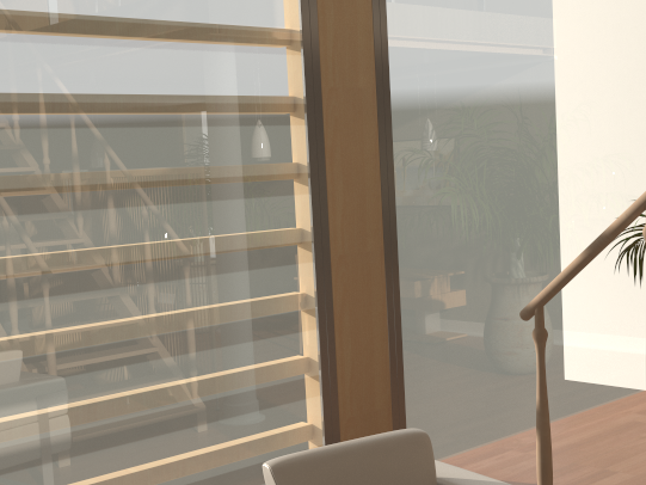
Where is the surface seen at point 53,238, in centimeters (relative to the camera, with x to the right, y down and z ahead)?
(-103, -1, 412)

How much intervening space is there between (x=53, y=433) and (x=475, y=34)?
310 centimetres

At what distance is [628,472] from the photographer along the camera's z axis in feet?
17.0

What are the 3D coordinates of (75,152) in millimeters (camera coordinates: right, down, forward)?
(-957, -349, 4179)

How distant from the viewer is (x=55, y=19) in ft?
13.5

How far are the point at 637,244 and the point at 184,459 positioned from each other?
332 centimetres

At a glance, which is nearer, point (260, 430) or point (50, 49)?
point (50, 49)

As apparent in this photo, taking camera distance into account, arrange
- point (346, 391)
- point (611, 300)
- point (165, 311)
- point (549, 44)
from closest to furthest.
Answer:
point (165, 311) < point (346, 391) < point (549, 44) < point (611, 300)

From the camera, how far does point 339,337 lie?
5.11 metres

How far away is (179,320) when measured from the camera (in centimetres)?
451

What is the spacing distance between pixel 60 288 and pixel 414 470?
1.64 metres

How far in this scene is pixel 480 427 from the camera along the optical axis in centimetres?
585

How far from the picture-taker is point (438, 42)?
5.56 metres

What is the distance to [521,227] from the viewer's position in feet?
19.9

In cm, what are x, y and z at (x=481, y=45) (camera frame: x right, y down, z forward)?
(87, -108, 579)

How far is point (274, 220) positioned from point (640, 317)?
10.4 feet

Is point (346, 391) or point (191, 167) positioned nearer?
point (191, 167)

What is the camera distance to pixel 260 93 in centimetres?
477

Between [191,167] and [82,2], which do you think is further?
[191,167]

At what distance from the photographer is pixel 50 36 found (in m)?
4.10

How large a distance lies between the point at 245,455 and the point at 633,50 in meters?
3.82

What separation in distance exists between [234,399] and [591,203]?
2.90 metres

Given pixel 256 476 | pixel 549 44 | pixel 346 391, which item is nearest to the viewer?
pixel 256 476
